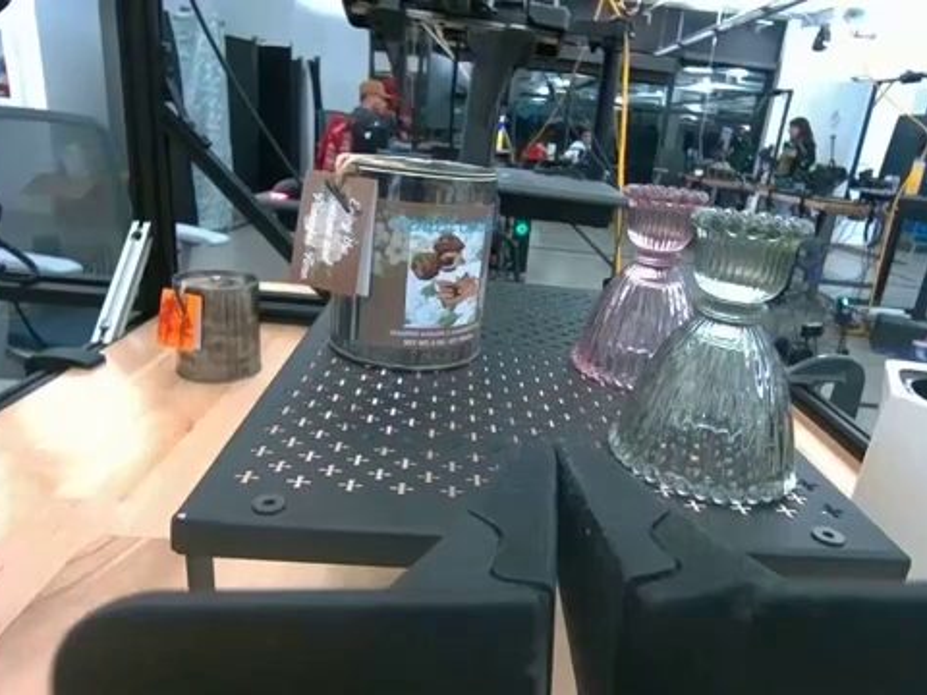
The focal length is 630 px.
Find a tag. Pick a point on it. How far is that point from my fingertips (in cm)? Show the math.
Where the fingertips would meet: at (553, 459), depth ~ 10.9 cm
Tag: at (178, 307), depth ~ 54.7 cm
Forward = object depth - fingertip depth = 54.7 - 10.9 = 43.8 cm
Right of the fingertips ~ -28.6 cm
Down from the fingertips ~ -5.8 cm
Straight-line distance = sqrt(forward**2 + right**2 + down**2) = sqrt(43.8**2 + (-28.6)**2 + (-5.8)**2) = 52.6 cm
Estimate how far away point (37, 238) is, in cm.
182.3
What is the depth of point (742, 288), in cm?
20.5
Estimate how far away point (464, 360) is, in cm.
30.7
